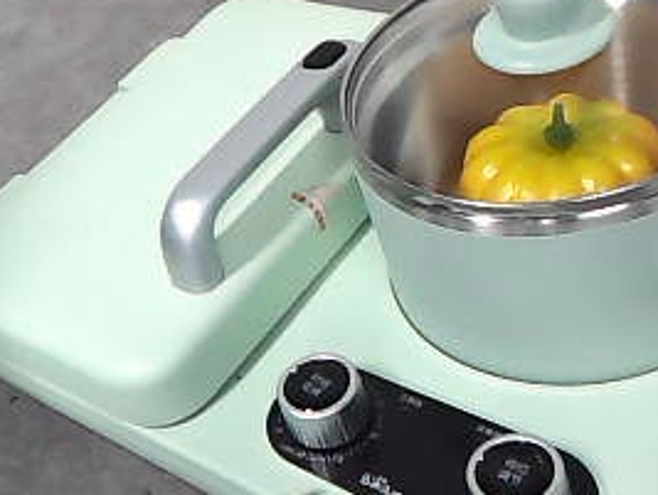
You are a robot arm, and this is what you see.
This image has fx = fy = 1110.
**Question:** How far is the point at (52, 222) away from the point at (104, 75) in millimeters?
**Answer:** 282 mm.

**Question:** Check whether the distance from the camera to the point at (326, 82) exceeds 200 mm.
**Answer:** Yes.

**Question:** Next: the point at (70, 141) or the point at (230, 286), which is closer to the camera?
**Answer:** The point at (230, 286).

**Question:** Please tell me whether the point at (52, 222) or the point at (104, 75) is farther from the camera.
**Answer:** The point at (104, 75).

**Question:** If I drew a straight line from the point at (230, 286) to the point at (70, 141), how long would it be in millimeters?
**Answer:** 160 mm.

